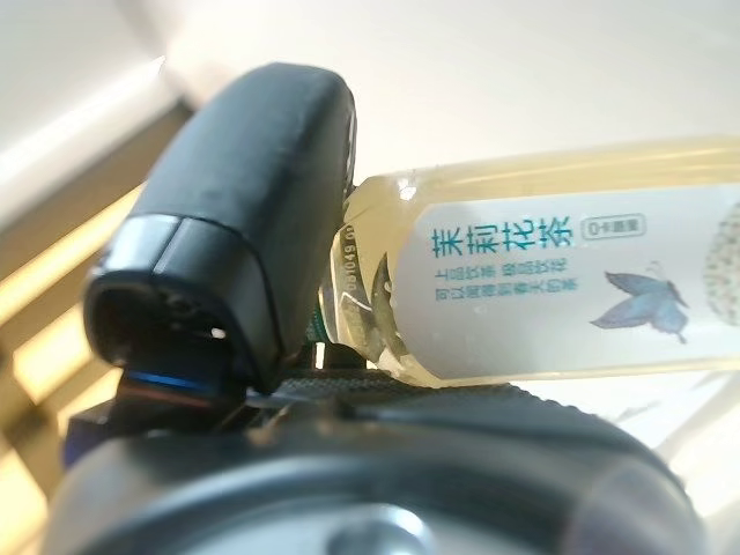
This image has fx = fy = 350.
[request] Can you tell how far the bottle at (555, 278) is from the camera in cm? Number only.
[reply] 8.1
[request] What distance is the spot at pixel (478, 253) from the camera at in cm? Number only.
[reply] 8.2
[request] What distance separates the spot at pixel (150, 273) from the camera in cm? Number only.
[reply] 4.7
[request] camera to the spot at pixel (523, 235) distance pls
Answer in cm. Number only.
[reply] 8.1
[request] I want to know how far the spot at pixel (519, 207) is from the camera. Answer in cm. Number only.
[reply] 8.1
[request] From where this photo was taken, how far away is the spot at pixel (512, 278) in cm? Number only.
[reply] 8.2
